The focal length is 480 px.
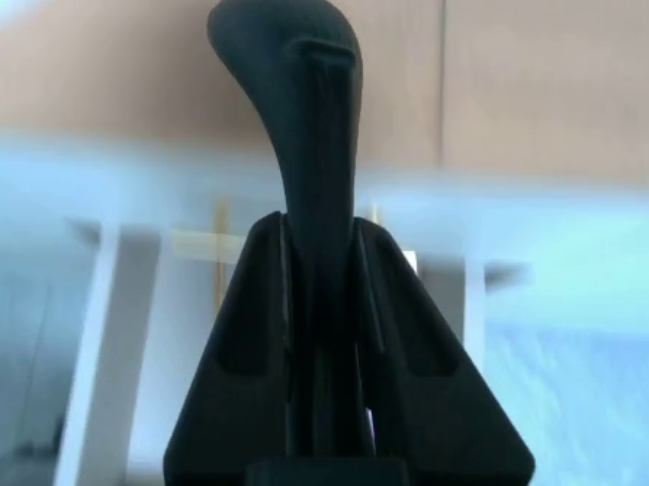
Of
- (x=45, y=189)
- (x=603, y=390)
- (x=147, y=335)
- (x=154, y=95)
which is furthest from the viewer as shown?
(x=603, y=390)

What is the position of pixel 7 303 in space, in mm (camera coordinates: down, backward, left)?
(130, -952, 673)

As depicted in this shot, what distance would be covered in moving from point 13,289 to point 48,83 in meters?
0.959

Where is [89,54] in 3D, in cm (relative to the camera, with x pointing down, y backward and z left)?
(-8.2, -19.7, 10.2)

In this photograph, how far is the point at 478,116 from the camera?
21.2 cm

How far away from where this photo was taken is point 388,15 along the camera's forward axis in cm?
22.0

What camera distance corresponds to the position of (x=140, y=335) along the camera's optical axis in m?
0.528

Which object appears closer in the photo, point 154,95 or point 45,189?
point 154,95

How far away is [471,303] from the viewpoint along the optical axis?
18.05 inches

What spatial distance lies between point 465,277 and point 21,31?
0.396 metres

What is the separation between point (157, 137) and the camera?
198mm

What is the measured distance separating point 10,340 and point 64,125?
0.957 meters

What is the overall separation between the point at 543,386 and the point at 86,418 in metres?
0.859

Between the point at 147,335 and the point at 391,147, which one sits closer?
the point at 391,147

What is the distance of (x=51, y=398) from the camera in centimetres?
92.1

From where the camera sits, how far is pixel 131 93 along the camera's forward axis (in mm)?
195

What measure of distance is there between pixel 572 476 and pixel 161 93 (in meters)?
1.036

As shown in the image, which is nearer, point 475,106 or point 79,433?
point 475,106

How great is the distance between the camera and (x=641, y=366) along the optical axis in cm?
97.7

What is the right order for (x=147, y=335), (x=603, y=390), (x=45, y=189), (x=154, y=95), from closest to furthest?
(x=154, y=95)
(x=45, y=189)
(x=147, y=335)
(x=603, y=390)

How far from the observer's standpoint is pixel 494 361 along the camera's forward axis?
0.969m

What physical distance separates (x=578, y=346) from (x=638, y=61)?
0.888 m

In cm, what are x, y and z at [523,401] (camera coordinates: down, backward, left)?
(30.8, -95.5, -38.4)
